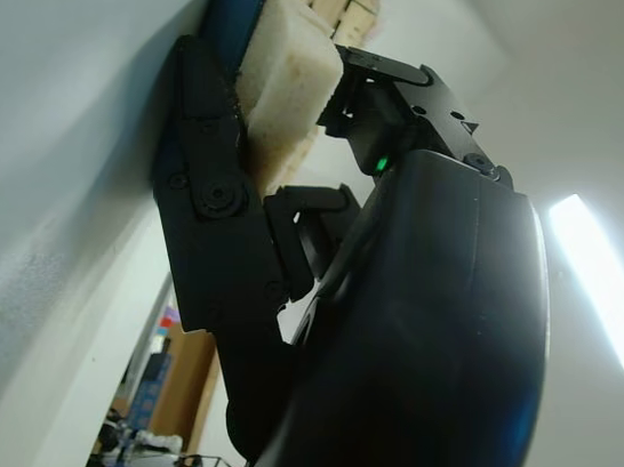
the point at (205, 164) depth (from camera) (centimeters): 7.7
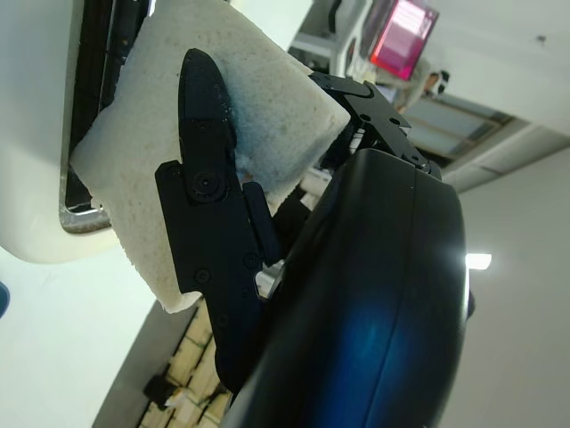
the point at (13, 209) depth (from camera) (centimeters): 11.4
